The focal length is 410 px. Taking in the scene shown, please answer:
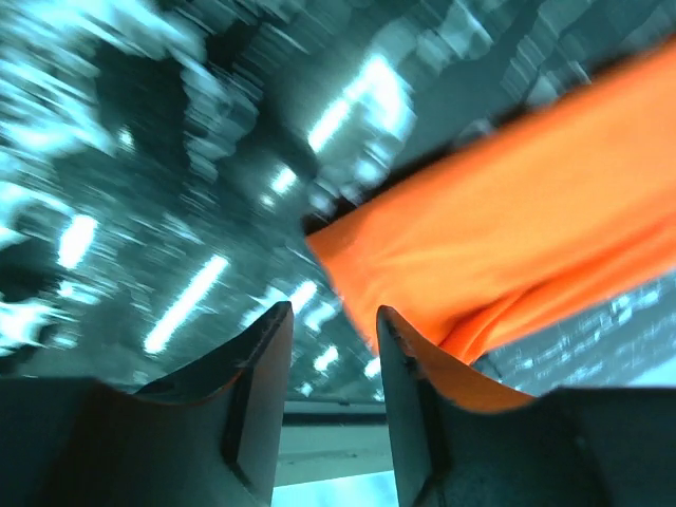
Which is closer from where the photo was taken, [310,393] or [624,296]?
[310,393]

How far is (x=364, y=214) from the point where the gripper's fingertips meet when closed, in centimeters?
4.3

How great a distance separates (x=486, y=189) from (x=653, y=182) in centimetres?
11.4

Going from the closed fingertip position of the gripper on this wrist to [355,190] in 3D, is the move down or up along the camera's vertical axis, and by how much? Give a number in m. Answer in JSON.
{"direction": "up", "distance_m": 0.045}

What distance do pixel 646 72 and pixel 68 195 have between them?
0.705 ft

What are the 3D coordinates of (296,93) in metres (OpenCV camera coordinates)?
(-0.013, -0.049, 0.122)

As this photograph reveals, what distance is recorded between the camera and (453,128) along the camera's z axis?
6.02 inches

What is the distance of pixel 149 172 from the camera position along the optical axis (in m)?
0.124

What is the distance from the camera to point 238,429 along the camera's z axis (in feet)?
0.234

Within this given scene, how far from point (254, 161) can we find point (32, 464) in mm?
113

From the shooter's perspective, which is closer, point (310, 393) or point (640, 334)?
point (310, 393)

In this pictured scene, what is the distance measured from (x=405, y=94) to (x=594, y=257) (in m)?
0.204

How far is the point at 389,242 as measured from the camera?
185mm

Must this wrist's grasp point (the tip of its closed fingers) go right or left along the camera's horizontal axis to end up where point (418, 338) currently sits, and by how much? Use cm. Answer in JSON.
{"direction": "right", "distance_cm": 2.2}

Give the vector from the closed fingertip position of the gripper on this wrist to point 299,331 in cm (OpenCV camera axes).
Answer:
(-1.9, 2.0, 7.0)

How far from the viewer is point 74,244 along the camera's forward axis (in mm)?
133

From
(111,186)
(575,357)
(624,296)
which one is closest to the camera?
(111,186)

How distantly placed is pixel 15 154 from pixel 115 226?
0.110 ft

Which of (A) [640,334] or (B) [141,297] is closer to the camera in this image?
(B) [141,297]

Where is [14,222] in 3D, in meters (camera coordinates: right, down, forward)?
(-0.096, -0.010, 0.120)

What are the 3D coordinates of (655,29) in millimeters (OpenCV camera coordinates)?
(117, -85, 152)

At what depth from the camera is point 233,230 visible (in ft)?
0.499

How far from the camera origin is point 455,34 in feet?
0.411

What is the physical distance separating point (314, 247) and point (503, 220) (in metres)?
0.097

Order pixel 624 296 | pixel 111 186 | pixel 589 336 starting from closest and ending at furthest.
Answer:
1. pixel 111 186
2. pixel 624 296
3. pixel 589 336

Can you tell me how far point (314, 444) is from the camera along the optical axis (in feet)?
1.181

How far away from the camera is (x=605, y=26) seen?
14.3 centimetres
